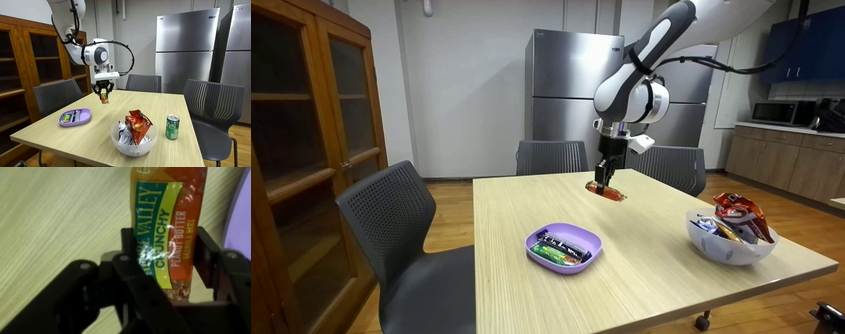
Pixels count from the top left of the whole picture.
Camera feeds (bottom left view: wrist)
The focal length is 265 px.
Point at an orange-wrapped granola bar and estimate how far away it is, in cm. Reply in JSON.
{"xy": [168, 206], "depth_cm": 14.3}
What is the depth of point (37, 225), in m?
0.303
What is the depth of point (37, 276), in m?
0.335
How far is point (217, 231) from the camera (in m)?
0.308
